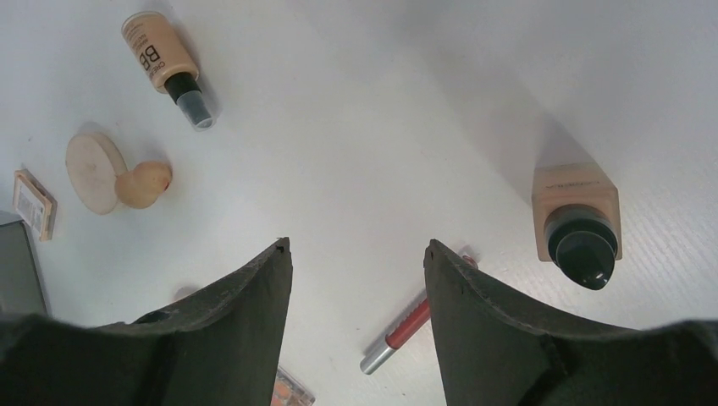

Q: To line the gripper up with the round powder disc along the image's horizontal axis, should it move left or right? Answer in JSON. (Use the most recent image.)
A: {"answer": "left"}
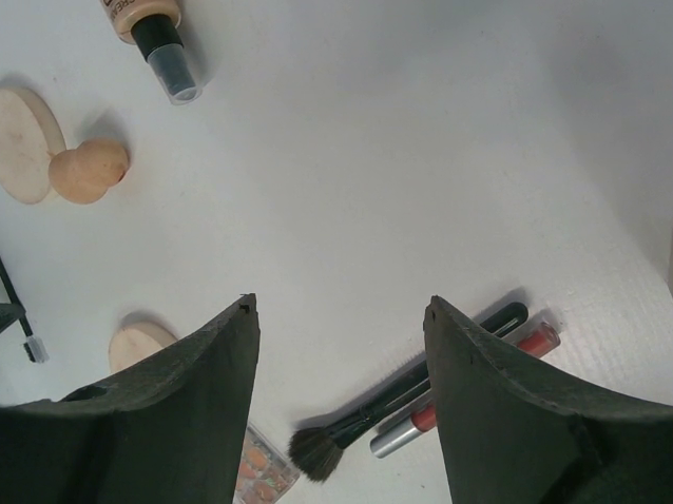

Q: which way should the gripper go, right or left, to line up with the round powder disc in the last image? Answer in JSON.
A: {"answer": "left"}
